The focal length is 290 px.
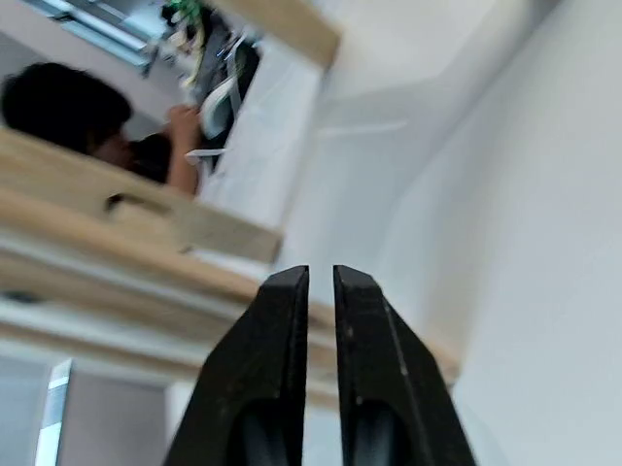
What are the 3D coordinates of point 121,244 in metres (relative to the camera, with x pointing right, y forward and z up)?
(-0.056, 0.084, 0.003)

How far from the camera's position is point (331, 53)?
0.952ft

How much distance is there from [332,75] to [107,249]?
0.280 meters

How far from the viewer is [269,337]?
0.062 meters

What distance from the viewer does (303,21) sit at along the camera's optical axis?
10.65 inches

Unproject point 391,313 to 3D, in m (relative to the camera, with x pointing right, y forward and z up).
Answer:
(0.017, 0.067, -0.014)

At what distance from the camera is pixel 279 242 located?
11.11 inches

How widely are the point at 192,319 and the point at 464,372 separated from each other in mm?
106

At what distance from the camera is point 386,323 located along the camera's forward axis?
0.212ft

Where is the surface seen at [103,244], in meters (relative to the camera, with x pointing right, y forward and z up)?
(-0.059, 0.082, 0.003)

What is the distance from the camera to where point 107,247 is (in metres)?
0.082

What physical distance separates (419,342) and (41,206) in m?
0.102

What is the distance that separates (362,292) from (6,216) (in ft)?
0.303

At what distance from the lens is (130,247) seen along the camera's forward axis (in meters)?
0.085

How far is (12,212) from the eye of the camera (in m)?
0.074

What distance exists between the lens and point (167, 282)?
0.294 ft
